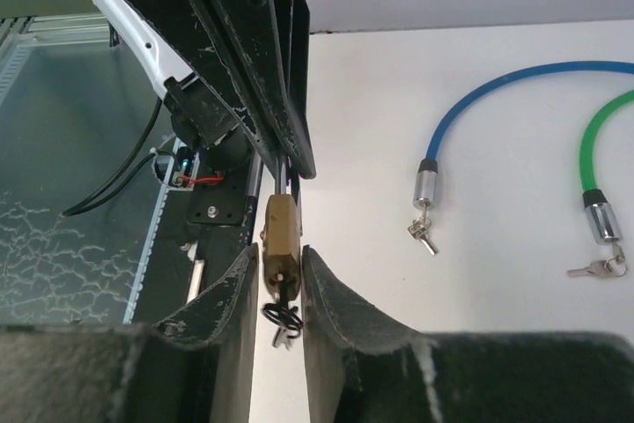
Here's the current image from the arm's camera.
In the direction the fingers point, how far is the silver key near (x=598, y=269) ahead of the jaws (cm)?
11.1
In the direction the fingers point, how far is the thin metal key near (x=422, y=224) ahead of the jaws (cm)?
17.4
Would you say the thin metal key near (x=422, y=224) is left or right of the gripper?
right
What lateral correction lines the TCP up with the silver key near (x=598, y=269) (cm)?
right 31.9
